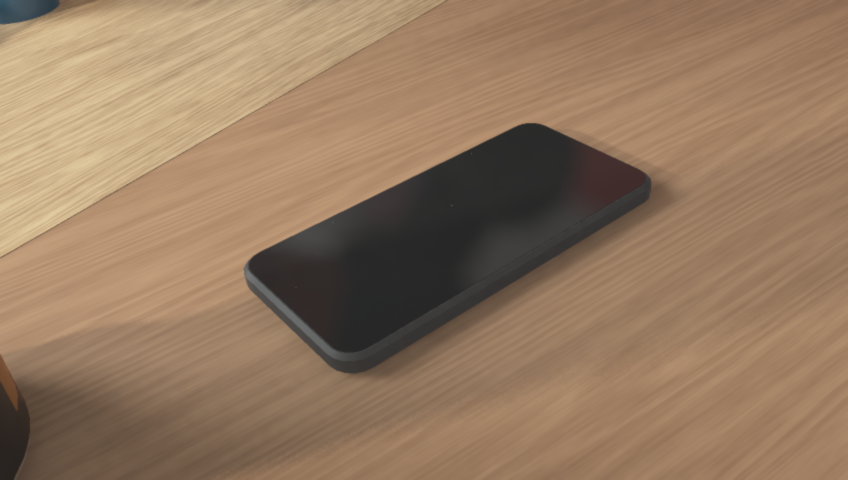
> What distance separates the surface at (515, 10) from the camera, in mm?
464 mm.
> At what distance from the camera does the surface at (410, 233) appear, in mm?
287 mm.
> If I'm looking through this camera, how far away is the phone @ (440, 243), in mm?
281 mm.
> What's the distance between the phone @ (440, 243) and the surface at (478, 215), in mm?
20 mm.
> Which has the larger depth value, the surface at (842, 119) or the surface at (373, 267)?
The surface at (842, 119).
> Please identify which of the surface at (405, 169) and the surface at (567, 207) is nearest the camera.
The surface at (567, 207).
> how far apart the surface at (410, 233) and the surface at (515, 10)
(Unit: mm)
225 mm.
> Could you work out the distance between the surface at (373, 267) and the surface at (842, 119), in mm?
210 mm.
